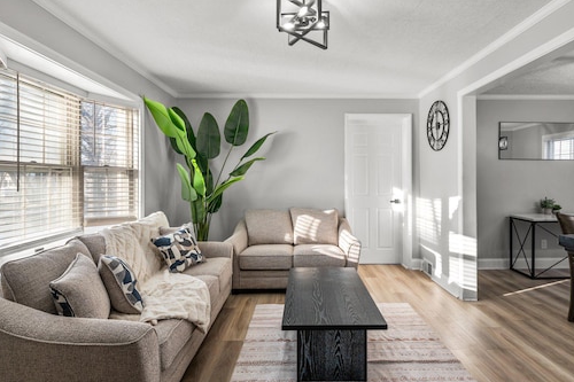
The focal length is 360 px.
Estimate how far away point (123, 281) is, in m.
2.211
